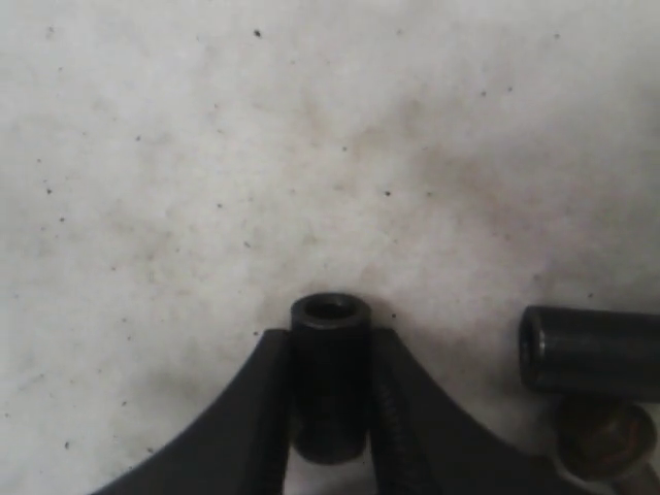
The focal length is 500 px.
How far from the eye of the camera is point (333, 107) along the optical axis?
0.110 meters

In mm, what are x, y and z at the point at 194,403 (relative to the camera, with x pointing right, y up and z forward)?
(-35, -46, 130)

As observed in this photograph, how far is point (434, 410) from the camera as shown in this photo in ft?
0.265

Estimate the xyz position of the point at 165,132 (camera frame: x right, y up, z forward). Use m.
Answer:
(-0.038, 0.021, 0.116)

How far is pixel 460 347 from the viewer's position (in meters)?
0.117

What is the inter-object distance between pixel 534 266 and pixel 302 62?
67mm

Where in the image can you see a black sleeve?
[328,372]

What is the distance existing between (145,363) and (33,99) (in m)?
0.069

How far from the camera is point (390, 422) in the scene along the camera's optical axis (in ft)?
0.293

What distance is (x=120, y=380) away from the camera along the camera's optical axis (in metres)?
0.131

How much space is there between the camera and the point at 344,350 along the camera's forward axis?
0.102m

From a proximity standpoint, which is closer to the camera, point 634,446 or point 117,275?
point 634,446

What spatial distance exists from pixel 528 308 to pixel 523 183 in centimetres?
2.7

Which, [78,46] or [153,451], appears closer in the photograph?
[78,46]

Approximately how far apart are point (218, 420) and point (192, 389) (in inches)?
2.20

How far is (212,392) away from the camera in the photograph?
0.422 ft

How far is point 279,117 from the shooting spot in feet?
0.366
